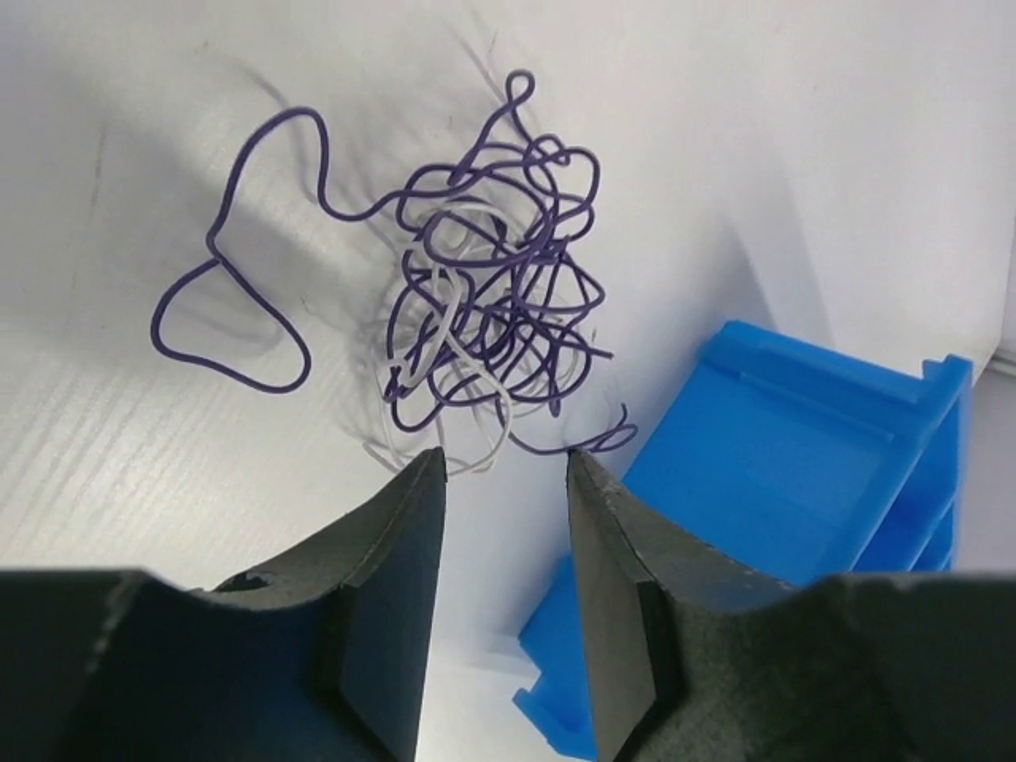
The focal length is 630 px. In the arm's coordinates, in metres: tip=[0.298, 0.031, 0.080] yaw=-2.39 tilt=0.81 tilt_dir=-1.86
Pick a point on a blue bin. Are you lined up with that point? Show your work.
Blue bin: pixel (813, 461)
Going straight down, the gripper lands at: (358, 365)
Gap right in the image ≈ 0.168 m
Gap up in the image ≈ -0.075 m
Image right, in the arm's axes = (cos(yaw), sin(yaw)) = (cos(-2.39), sin(-2.39)) = (-0.731, -0.683)
Image up, in the arm's axes = (-sin(yaw), cos(yaw)) = (0.683, -0.731)
Move = gap right * image right + gap up * image up = 0.168 * (-0.731, -0.683) + (-0.075) * (0.683, -0.731) = (-0.174, -0.060) m
New position = tip + move = (0.298, 0.031) + (-0.174, -0.060) = (0.124, -0.029) m
Length of the move = sqrt((-0.174)^2 + (-0.060)^2) = 0.184 m
Lined up (within 0.02 m)? 0.184 >= 0.02, so no
